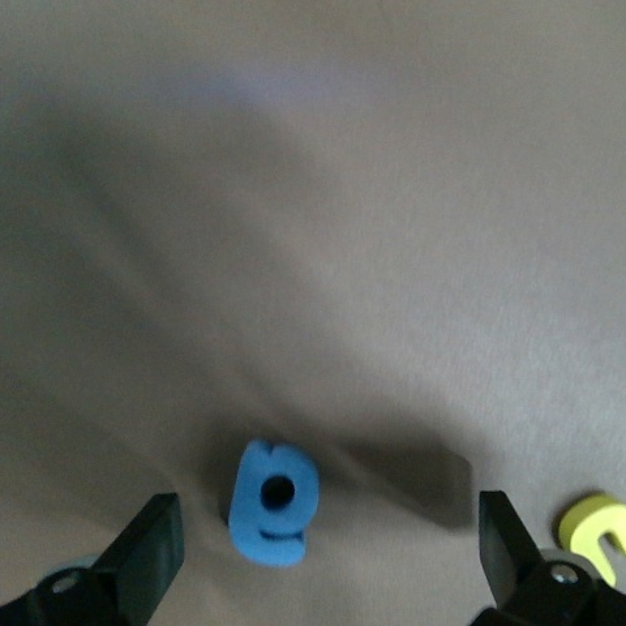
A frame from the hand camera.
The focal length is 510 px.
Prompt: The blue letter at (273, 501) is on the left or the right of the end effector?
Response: Left.

